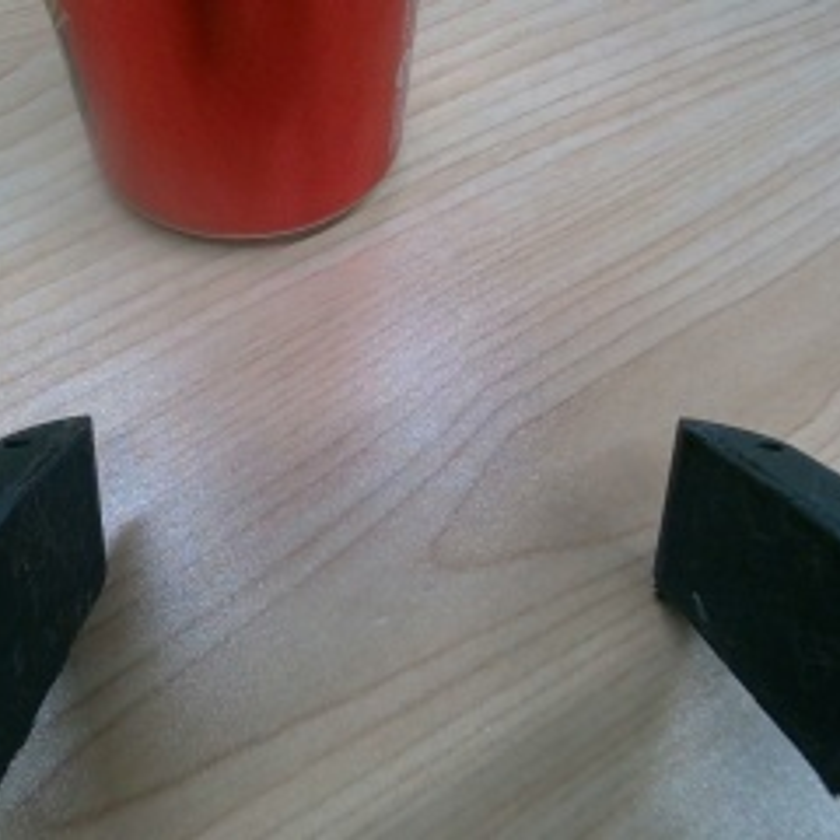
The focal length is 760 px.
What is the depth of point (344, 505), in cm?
10.9
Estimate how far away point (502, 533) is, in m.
0.107
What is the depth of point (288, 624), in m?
0.101
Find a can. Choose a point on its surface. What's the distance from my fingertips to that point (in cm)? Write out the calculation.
Where the fingertips would meet: at (373, 470), depth ≈ 11.4 cm
Can: at (239, 106), depth ≈ 10.9 cm
Forward = object depth − fingertip depth = 10.9 − 11.4 = -0.5 cm
Right of the fingertips ≈ -1.9 cm
Down from the fingertips ≈ -5.3 cm
Straight-line distance = √(forward² + right² + down²) = √((-0.5)² + (-1.9)² + (-5.3)²) = 5.7 cm
